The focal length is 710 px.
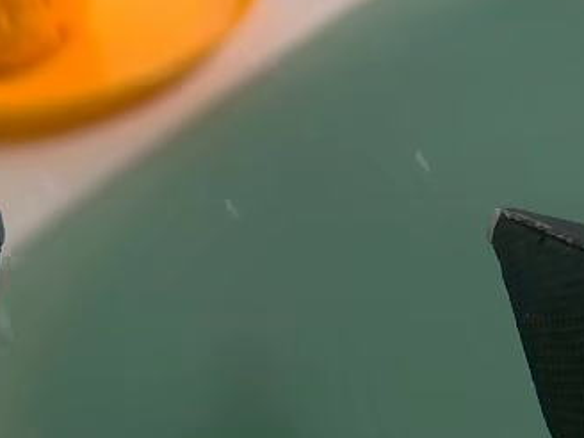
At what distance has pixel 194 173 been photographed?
22.4 cm

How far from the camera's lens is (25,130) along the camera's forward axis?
23.8 centimetres

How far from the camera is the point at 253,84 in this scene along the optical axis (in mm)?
262

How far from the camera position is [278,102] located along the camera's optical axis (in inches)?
9.95

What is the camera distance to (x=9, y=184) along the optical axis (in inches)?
8.66

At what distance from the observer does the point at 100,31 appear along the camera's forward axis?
285 millimetres

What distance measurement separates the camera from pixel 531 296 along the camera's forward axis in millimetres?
98

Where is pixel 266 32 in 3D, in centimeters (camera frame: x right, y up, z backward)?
(-1.1, 7.8, -29.1)

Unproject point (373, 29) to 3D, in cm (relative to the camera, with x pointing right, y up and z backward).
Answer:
(3.2, 7.8, -29.1)

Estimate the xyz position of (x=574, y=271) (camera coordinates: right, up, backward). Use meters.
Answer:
(0.032, -0.006, -0.087)

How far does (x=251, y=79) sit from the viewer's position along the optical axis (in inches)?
10.39

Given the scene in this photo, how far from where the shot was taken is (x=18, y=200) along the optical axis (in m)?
0.21
